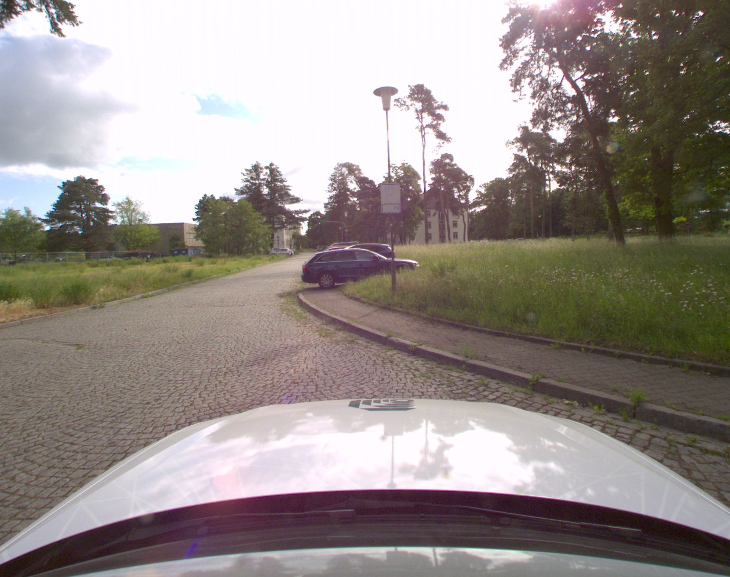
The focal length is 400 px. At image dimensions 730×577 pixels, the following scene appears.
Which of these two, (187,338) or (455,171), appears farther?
(455,171)

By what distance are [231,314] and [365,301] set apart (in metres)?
3.27

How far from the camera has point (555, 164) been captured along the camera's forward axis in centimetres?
7493

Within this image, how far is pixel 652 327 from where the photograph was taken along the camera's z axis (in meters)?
5.26

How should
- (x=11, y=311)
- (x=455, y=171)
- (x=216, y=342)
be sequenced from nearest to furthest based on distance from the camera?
(x=216, y=342), (x=11, y=311), (x=455, y=171)

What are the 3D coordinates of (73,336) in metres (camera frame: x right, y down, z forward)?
(-5.47, 0.86, 7.80)

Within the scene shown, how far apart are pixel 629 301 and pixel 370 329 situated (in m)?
4.09

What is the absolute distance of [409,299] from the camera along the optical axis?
901 cm

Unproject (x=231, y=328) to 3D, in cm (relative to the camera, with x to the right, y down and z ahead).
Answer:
(-256, 73, 784)

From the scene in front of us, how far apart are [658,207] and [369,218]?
156ft

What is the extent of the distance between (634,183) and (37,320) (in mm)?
33415

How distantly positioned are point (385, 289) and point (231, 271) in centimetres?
2117

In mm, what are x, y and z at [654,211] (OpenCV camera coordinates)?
(23809, -6277, 31692)

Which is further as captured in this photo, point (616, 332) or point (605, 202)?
point (605, 202)

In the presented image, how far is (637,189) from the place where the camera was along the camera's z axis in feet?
94.5

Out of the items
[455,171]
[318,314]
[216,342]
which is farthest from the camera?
[455,171]

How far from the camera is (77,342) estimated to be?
729cm

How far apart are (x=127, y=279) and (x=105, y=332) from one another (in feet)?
33.9

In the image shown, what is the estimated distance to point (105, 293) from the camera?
14.4 m

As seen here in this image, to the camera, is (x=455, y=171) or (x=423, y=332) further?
(x=455, y=171)

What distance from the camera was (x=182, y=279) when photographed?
20.6 m

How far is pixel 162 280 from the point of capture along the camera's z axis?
63.5ft

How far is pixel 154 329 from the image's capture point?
26.7ft
